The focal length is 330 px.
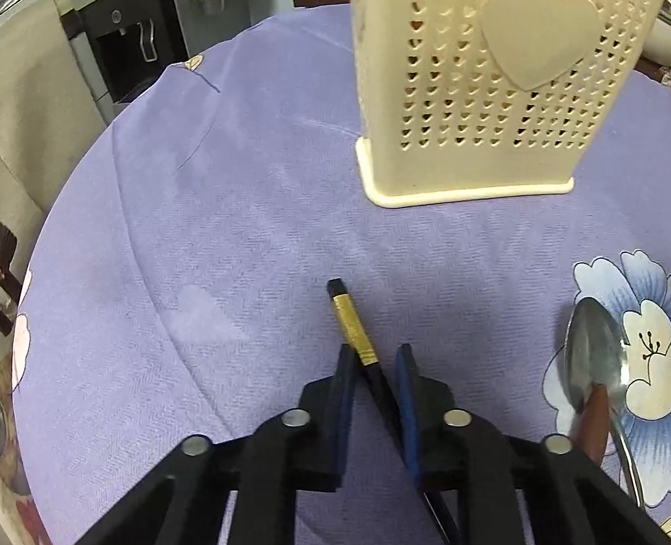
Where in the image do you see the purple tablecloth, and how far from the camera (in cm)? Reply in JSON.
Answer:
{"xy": [244, 221], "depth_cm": 17.1}

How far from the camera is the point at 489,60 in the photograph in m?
0.097

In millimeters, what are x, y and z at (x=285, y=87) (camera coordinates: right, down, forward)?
(-44, -150, 241)

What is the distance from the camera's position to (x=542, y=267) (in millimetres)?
141

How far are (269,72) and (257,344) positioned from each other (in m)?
0.244

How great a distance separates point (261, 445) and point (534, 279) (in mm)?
136

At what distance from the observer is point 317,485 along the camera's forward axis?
6.5cm

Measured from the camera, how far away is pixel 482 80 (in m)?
0.106

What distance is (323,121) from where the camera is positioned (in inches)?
8.31

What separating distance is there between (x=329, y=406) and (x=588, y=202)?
189mm

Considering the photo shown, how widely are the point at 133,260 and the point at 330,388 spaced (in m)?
0.141

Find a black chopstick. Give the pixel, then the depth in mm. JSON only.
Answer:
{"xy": [355, 332], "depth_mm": 128}

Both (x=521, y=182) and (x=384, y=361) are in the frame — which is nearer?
(x=384, y=361)

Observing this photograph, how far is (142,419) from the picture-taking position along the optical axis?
0.122 meters

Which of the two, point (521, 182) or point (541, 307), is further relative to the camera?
point (521, 182)

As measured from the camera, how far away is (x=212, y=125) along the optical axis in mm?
224

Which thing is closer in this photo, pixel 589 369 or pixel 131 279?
pixel 589 369

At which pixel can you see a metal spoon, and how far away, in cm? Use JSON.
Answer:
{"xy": [594, 358], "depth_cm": 10.0}

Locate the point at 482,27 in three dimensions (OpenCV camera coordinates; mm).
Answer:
(48, -86, 84)

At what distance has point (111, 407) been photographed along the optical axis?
0.409 ft
